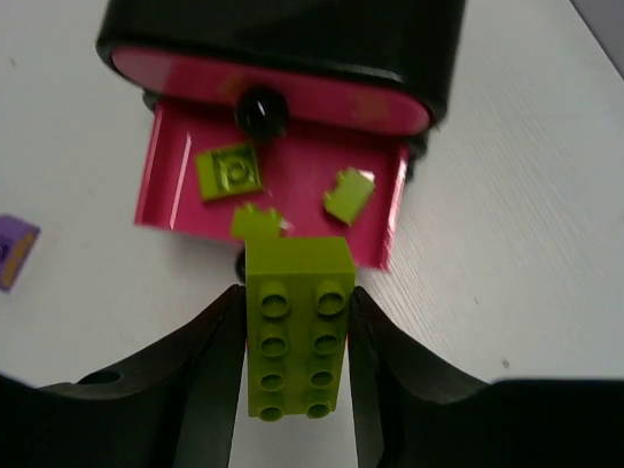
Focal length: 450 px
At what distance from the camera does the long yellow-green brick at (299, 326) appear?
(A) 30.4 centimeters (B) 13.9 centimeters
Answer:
B
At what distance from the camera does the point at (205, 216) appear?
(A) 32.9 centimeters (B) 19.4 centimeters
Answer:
A
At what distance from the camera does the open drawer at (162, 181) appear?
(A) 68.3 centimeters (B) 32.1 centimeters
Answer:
B
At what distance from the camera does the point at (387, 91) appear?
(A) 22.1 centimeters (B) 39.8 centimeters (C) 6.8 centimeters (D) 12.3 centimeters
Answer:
A
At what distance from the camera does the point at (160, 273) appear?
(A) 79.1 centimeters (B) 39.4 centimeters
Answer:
B
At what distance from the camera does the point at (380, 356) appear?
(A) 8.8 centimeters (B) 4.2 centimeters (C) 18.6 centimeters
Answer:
A
